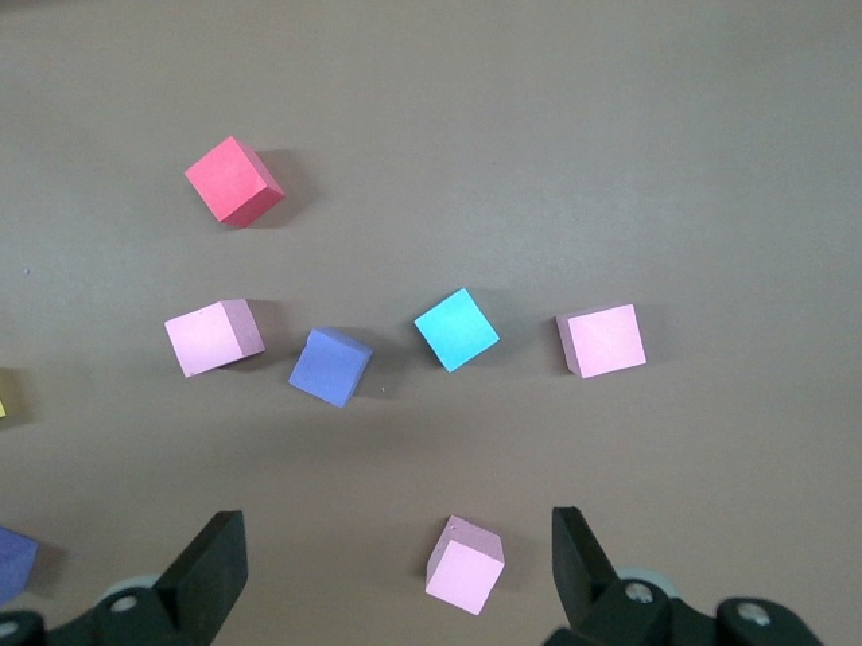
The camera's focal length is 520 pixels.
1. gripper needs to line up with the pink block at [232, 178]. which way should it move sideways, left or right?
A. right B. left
B
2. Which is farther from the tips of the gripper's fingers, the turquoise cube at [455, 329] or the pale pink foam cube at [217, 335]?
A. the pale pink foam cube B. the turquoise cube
A
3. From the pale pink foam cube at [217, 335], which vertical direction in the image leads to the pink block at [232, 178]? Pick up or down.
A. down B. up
B
